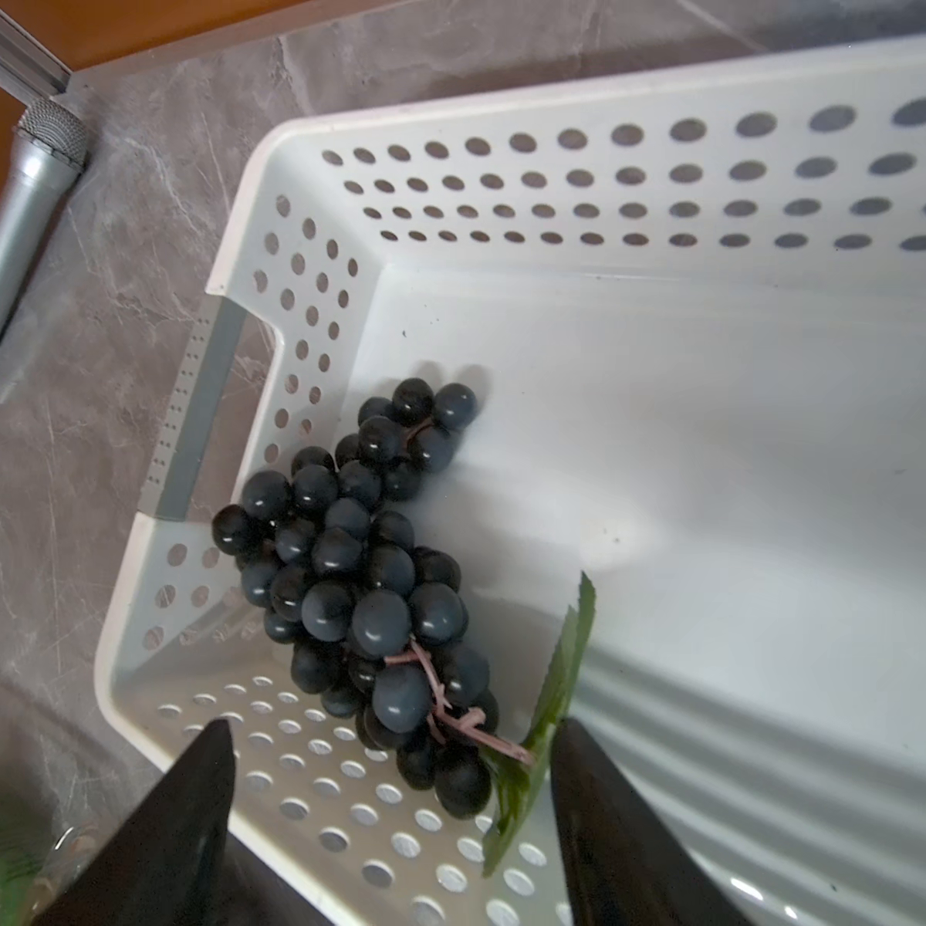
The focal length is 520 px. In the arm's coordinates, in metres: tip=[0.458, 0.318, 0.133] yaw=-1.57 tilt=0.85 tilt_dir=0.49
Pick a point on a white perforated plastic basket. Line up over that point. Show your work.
White perforated plastic basket: pixel (775, 287)
Going straight down, the gripper lands at: (541, 675)
Error right in the picture ~ 0.090 m
Error up in the picture ~ 0.123 m
Picture right, in the arm's axes = (cos(yaw), sin(yaw)) = (cos(-1.57), sin(-1.57)) = (0.001, -1.000)
Picture up, in the arm's axes = (-sin(yaw), cos(yaw)) = (1.000, 0.001)
Move = error right * picture right + error up * picture up = 0.090 * (0.001, -1.000) + 0.123 * (1.000, 0.001) = (0.123, -0.090) m
New position = tip + move = (0.458, 0.318) + (0.123, -0.090) = (0.581, 0.228) m
Length of the move = sqrt(0.123**2 + (-0.090)**2) = 0.152 m
Already lined up (within 0.02 m)? 0.152 >= 0.02, so no
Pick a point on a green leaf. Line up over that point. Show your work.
Green leaf: pixel (518, 782)
Going straight down, the gripper lands at: (541, 675)
Error right in the picture ~ 0.003 m
Error up in the picture ~ -0.021 m
Picture right, in the arm's axes = (cos(yaw), sin(yaw)) = (cos(-1.57), sin(-1.57)) = (0.001, -1.000)
Picture up, in the arm's axes = (-sin(yaw), cos(yaw)) = (1.000, 0.001)
Move = error right * picture right + error up * picture up = 0.003 * (0.001, -1.000) + (-0.021) * (1.000, 0.001) = (-0.021, -0.003) m
New position = tip + move = (0.458, 0.318) + (-0.021, -0.003) = (0.437, 0.315) m
Length of the move = sqrt((-0.021)**2 + (-0.003)**2) = 0.021 m
Already lined up (within 0.02 m)? 0.021 >= 0.02, so no
